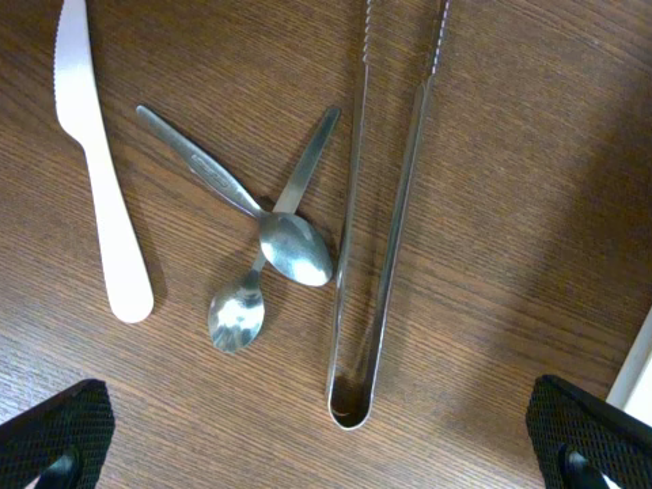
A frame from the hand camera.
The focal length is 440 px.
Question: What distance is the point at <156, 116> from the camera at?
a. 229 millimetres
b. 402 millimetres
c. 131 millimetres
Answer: a. 229 millimetres

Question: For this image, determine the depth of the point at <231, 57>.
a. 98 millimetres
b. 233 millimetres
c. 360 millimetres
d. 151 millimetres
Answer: b. 233 millimetres

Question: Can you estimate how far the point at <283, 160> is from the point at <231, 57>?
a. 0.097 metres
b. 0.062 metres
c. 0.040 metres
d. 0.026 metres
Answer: b. 0.062 metres

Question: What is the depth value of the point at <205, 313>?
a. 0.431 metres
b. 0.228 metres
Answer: b. 0.228 metres

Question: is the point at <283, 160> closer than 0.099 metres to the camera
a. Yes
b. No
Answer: b. No

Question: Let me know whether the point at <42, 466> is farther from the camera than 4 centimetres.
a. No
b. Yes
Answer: b. Yes

